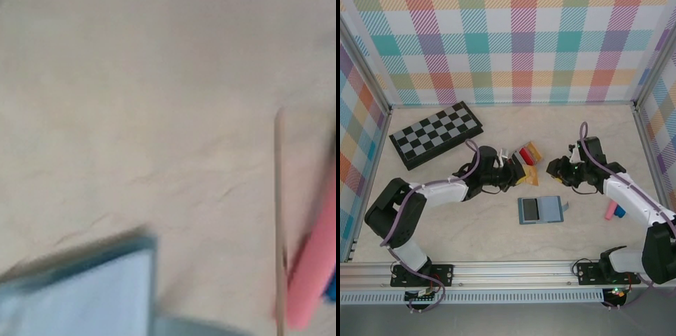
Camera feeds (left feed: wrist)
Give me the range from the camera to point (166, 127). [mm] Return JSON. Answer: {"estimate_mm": 259}
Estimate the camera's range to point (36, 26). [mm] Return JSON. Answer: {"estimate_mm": 193}
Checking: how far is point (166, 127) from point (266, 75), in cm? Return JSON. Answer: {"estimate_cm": 9.5}
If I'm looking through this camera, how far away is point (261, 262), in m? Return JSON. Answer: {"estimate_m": 0.369}
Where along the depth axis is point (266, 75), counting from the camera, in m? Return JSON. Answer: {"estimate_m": 0.327}
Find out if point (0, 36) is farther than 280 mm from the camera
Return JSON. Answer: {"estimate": false}
